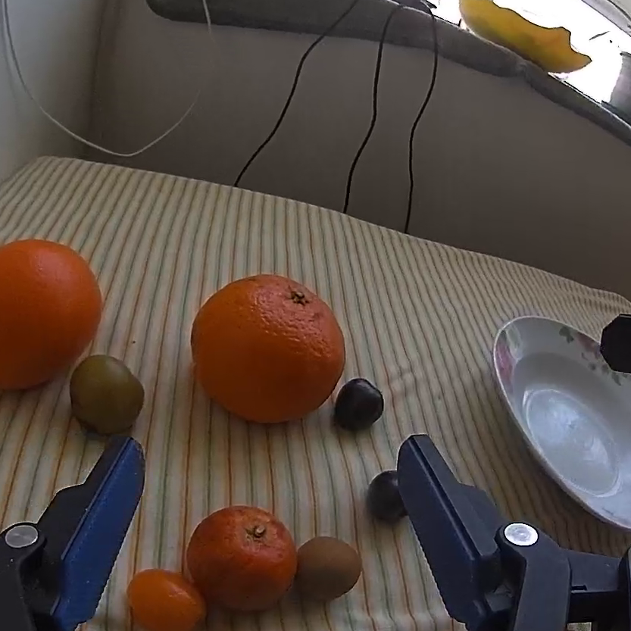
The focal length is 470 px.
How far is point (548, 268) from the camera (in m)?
0.613
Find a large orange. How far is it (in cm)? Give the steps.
Location: (265, 338)
Opposite edges: (192, 348), (344, 348)
Apparent size = 344 - 192 = 152 px
Actual size ≈ 7.0 cm
Distance = focal length × actual size / apparent size = 470 × 7.0 / 152 = 21.6 cm
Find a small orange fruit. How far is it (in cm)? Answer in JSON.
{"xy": [164, 601], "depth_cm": 13.0}
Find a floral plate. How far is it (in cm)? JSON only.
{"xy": [589, 420], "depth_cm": 27.6}
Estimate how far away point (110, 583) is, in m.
0.144
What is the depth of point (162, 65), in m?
0.443
